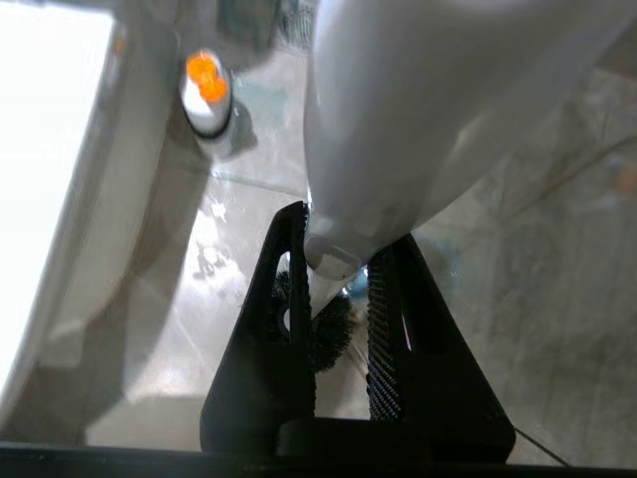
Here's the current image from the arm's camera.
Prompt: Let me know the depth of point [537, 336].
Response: roughly 76.0 centimeters

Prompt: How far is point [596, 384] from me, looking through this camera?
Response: roughly 76.7 centimeters

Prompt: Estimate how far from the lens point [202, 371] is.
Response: roughly 70.2 centimeters

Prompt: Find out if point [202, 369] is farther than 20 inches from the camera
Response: yes

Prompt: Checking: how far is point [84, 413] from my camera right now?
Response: roughly 67.3 centimeters

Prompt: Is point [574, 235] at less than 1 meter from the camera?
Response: yes

